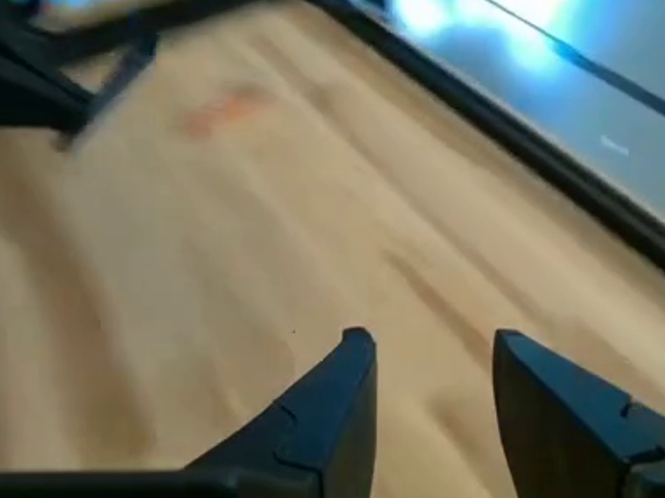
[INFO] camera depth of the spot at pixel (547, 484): 75 mm.
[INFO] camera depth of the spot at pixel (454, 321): 350 mm.
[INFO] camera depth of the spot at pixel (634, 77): 1933 mm.
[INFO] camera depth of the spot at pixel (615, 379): 308 mm.
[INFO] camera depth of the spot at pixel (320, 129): 498 mm.
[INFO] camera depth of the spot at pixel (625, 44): 2082 mm.
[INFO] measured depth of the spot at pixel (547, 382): 77 mm.
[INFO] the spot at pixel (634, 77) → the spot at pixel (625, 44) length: 235 mm.
